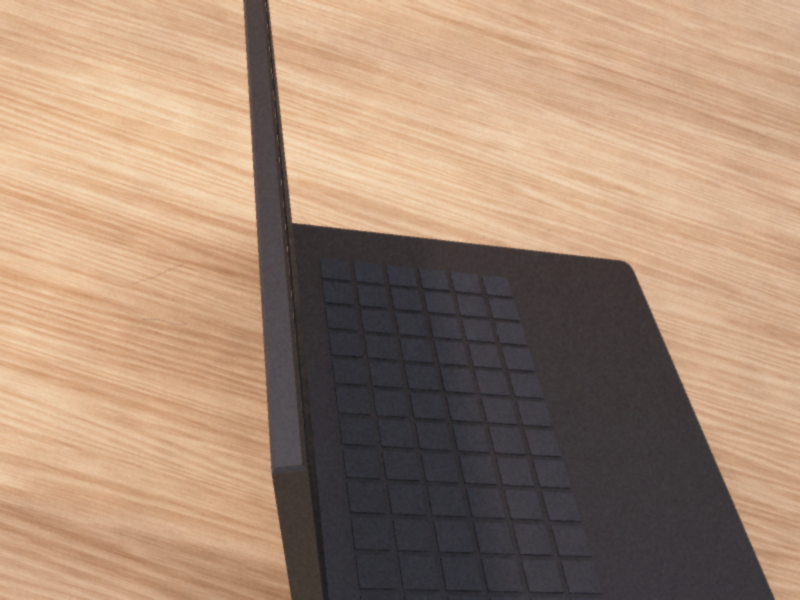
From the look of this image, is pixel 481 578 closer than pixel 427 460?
Yes

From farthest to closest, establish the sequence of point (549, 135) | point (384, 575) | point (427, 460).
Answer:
point (549, 135), point (427, 460), point (384, 575)

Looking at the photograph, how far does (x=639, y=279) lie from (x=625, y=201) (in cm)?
8.3

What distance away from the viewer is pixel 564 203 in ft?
2.347

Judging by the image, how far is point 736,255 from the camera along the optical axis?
72.3 centimetres

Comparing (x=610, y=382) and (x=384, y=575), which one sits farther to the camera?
(x=610, y=382)

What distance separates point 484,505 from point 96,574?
17.3cm

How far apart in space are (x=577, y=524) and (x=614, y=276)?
0.197 metres

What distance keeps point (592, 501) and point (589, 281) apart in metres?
0.167

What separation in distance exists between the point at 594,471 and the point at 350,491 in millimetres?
127

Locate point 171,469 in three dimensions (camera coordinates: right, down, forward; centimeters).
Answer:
(-10.2, 7.6, 47.8)

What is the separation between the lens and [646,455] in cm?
54.5

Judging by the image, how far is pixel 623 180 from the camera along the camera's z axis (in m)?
0.756

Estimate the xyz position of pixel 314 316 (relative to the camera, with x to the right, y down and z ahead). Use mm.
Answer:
(-44, 9, 556)

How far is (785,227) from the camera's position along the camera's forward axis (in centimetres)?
76.6

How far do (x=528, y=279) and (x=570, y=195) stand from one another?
0.400ft

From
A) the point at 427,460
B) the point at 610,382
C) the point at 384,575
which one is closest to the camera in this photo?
the point at 384,575

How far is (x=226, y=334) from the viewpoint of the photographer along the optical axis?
21.55 inches

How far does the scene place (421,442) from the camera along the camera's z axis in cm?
51.0

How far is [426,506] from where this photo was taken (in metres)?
0.485

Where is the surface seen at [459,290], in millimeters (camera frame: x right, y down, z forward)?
(33, -5, 600)

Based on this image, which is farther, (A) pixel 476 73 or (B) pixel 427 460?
(A) pixel 476 73

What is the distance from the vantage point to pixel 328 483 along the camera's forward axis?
0.480 m
